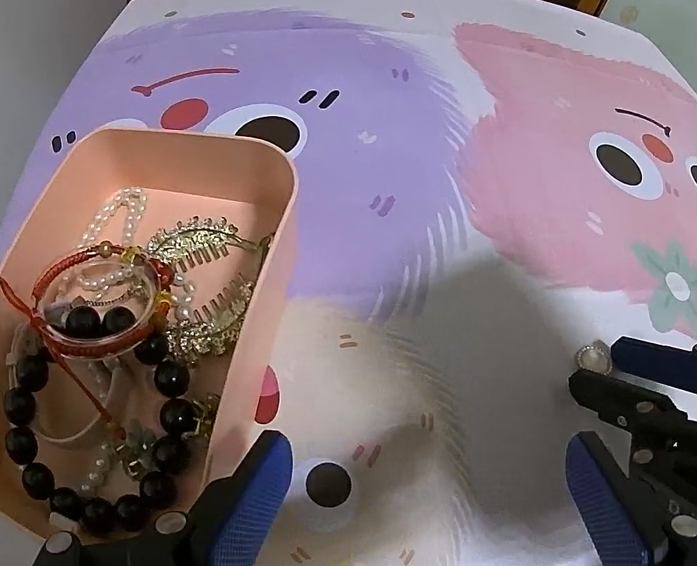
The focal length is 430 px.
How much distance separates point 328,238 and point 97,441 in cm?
14.2

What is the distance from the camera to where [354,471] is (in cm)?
15.8

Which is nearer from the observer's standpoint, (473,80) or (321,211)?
(321,211)

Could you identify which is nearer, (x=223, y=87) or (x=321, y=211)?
(x=321, y=211)

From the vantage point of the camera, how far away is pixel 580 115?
28.6 cm

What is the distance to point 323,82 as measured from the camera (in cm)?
27.6

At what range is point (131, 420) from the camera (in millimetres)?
157

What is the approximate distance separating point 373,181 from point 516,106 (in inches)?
5.47

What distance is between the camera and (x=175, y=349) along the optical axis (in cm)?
16.5

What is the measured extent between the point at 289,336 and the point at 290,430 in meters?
0.04

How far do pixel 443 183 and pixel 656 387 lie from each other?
0.16 metres

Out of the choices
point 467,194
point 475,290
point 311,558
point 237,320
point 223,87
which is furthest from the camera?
point 223,87

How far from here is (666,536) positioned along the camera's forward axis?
2.07 inches

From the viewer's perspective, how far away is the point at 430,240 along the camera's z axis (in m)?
0.21

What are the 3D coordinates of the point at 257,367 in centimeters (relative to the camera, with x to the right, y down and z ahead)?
(-3.5, 3.1, 15.9)

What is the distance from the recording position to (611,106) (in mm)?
302

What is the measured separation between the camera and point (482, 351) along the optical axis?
186mm

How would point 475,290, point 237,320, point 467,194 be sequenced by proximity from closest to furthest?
point 237,320 → point 475,290 → point 467,194

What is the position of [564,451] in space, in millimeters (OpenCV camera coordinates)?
(95, 75, 163)

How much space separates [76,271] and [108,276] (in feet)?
0.09

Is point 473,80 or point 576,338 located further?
point 473,80

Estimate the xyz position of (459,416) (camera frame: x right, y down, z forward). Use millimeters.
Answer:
(46, 56, 171)

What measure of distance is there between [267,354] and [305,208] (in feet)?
0.27
